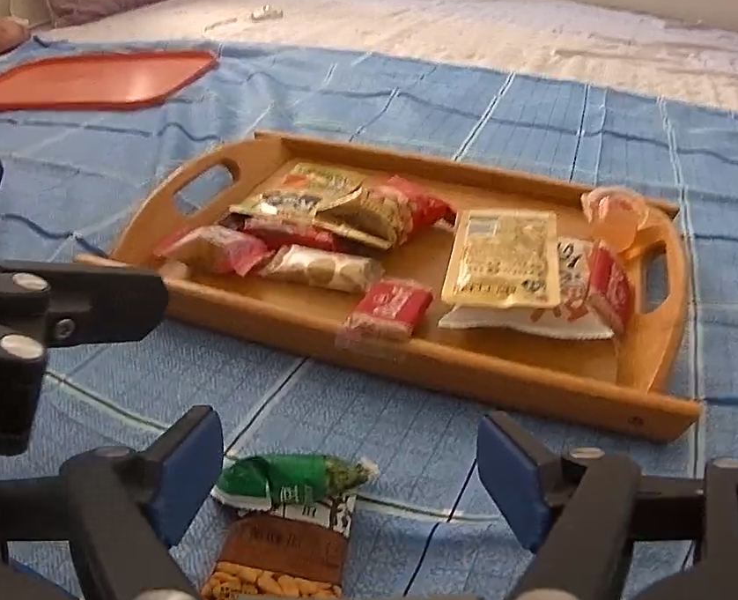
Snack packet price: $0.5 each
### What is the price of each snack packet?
$0.5 each

### Can you tell how far pixel 421,371 is from the camera? Answer in inches. Answer in JSON.
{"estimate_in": 13.3}

### Say whether pixel 616,425 is located less than 26 inches from the camera that shot this. Answer in JSON.
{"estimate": true}

### Could you estimate how far the wooden tray at 542,378 is from the camera? Answer in inches. Answer in JSON.
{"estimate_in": 12.4}

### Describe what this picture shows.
A robot's gripper is near some packaged snacks on a blue checked cloth, with more snacks on a wooden tray and a red tray behind it.

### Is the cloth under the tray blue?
Yes, it's blue.

### What's the camera's distance to the green snack packet at 291,497? Answer in inches. Answer in JSON.
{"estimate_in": 9.9}

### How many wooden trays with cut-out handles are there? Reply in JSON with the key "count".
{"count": 1}

